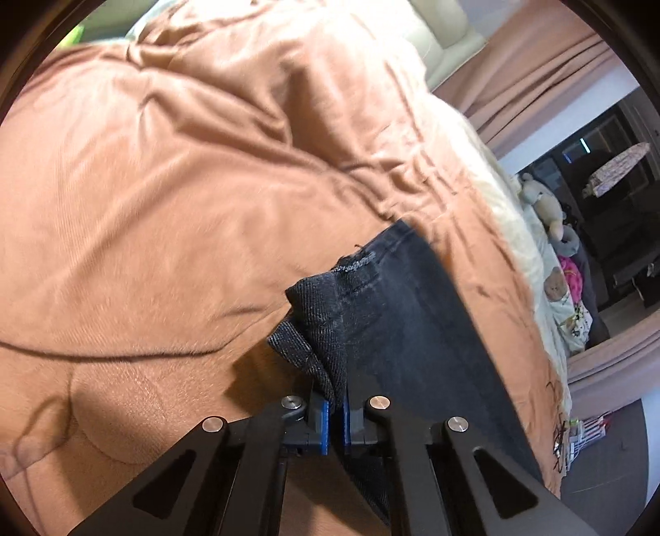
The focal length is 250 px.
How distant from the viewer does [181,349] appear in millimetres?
105

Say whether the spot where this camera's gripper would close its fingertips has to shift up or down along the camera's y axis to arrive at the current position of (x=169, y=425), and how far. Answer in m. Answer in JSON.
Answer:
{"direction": "down", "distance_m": 0.030}

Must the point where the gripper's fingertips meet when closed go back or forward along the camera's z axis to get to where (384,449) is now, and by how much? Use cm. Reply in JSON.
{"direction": "back", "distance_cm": 6.5}

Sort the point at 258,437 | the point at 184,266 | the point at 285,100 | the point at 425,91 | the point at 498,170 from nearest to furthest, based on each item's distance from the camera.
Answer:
the point at 258,437 < the point at 184,266 < the point at 285,100 < the point at 425,91 < the point at 498,170

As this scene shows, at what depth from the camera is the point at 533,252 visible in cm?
61.4

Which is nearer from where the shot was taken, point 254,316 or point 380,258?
point 254,316

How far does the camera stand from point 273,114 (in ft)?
0.618

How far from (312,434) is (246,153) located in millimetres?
205

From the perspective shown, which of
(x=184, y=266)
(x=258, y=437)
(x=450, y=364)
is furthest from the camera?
(x=450, y=364)

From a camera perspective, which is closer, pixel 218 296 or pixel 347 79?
pixel 218 296

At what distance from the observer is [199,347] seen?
11.1 centimetres

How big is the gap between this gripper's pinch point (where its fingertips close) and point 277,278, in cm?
6.0

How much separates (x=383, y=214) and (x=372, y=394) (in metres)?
0.223

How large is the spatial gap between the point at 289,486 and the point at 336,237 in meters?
0.187

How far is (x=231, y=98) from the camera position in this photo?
6.49 inches

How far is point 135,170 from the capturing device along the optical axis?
0.119 m

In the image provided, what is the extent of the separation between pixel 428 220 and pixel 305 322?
273 mm

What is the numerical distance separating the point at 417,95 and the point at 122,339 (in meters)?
0.595

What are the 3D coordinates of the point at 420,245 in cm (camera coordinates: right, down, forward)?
(9.0, -4.1, 24.3)

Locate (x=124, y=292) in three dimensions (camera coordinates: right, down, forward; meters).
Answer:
(-0.105, 0.004, 0.097)

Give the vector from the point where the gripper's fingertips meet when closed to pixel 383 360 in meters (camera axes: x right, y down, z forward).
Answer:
(0.037, 0.019, 0.044)

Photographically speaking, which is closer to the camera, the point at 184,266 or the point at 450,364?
the point at 184,266

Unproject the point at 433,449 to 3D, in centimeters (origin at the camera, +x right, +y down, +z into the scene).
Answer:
(3.2, 5.1, 6.2)

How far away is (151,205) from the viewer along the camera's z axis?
121 millimetres

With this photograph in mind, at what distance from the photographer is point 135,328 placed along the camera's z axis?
0.094 metres

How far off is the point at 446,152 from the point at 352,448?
64.3 centimetres

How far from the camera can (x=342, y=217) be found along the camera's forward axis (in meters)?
0.232
